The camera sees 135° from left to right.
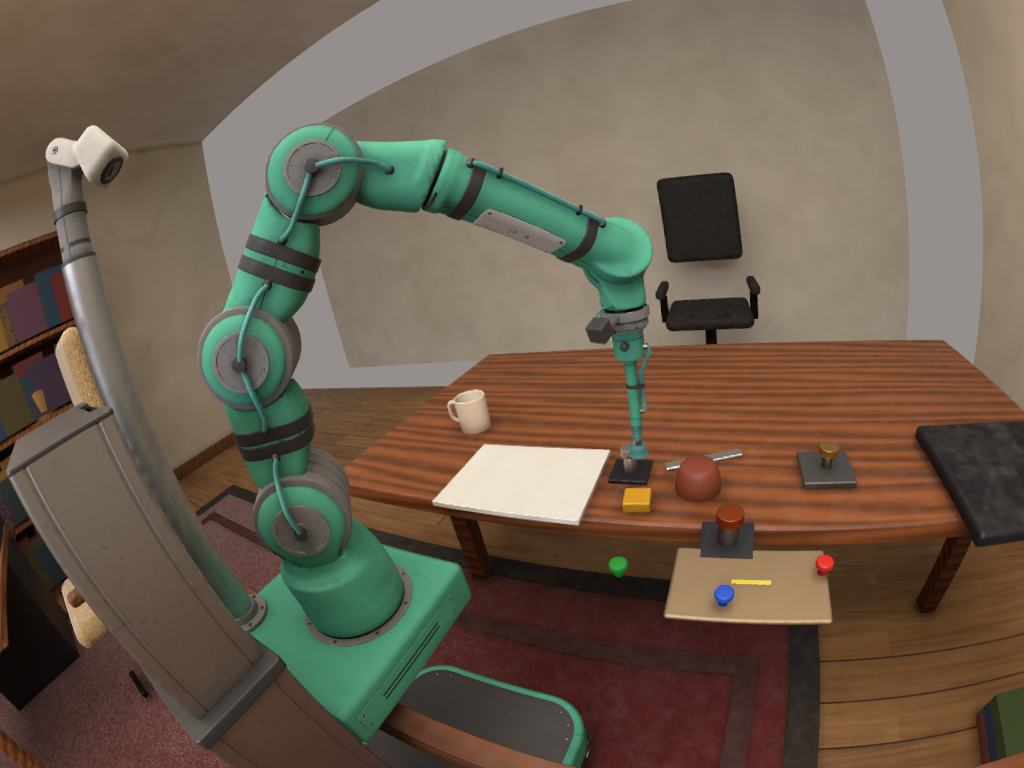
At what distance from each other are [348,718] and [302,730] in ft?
0.27

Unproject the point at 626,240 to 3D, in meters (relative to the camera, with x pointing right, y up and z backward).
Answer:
(0.143, 0.179, -0.511)

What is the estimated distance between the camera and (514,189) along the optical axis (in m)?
0.45

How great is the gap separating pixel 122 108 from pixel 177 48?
79.3 cm

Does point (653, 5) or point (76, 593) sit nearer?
point (76, 593)

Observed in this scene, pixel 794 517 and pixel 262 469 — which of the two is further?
pixel 794 517

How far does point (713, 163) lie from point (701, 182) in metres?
0.52

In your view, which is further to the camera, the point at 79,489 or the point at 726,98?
the point at 726,98

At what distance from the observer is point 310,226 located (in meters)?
0.38

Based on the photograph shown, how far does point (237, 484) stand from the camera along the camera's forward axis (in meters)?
2.78

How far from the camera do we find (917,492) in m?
0.53

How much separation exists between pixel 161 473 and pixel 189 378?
12.373 ft

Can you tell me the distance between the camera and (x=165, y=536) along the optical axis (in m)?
0.24

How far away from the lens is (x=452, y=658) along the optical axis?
1242 millimetres

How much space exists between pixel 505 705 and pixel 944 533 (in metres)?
1.00

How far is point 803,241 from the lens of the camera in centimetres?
269.2

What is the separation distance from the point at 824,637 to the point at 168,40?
4.11 meters

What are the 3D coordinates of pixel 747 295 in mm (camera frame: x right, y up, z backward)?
(1874, 704, -3065)

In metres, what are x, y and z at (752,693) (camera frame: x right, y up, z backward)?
(0.671, -0.863, -0.865)

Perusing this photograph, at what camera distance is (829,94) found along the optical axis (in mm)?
2106

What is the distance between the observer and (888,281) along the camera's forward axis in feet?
8.07

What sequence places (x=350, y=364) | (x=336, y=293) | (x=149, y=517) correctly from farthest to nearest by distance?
(x=350, y=364)
(x=336, y=293)
(x=149, y=517)

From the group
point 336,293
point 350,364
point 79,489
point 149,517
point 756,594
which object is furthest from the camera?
point 350,364
